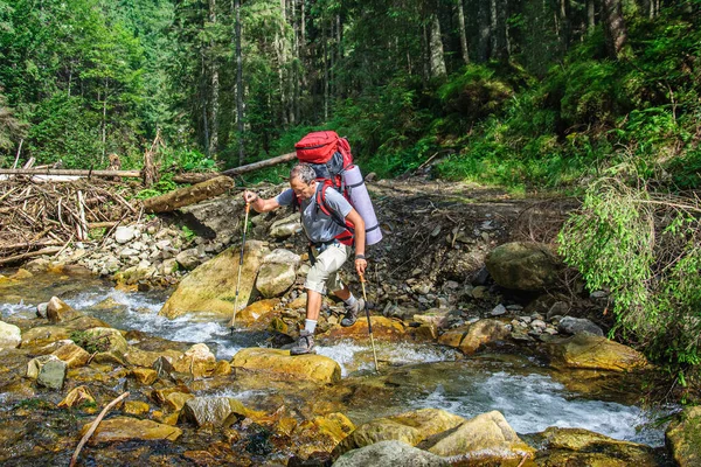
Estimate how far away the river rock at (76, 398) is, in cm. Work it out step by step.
Opposite edges: (57, 405), (94, 398)
Actual size ≈ 34.5 cm
Size in pixels = √((94 − 57)² + (405 − 398)²) = 38 px
Focal length ≈ 470 px
Depth = focal length × actual size / size in pixels = 470 × 34.5 / 38 = 426.7 cm
